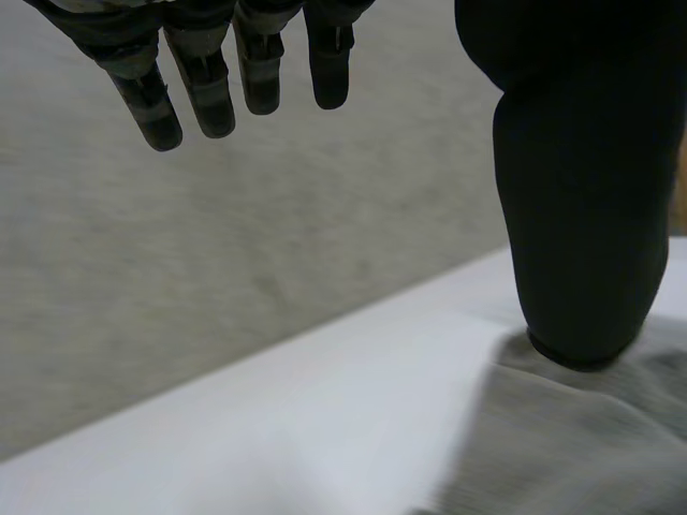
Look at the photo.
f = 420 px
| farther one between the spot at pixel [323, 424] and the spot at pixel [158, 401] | The spot at pixel [158, 401]. |
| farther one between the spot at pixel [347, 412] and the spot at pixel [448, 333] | The spot at pixel [448, 333]. |
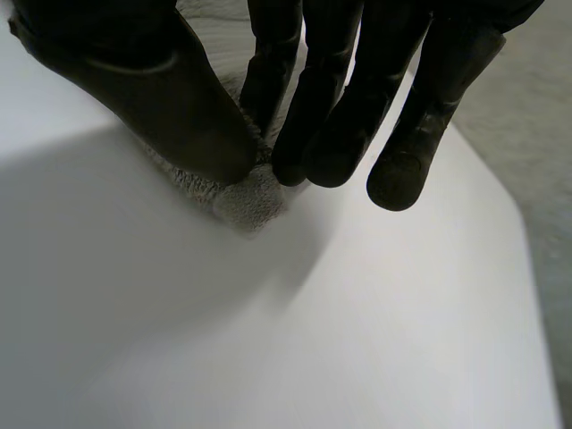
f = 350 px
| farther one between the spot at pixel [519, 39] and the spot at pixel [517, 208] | The spot at pixel [517, 208]. |
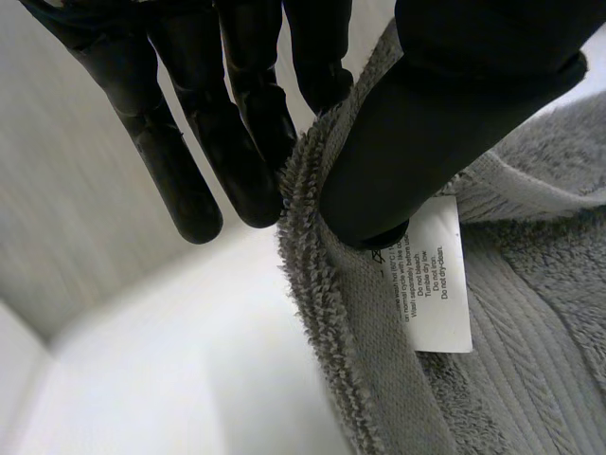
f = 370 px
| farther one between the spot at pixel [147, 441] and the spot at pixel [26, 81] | The spot at pixel [26, 81]. |
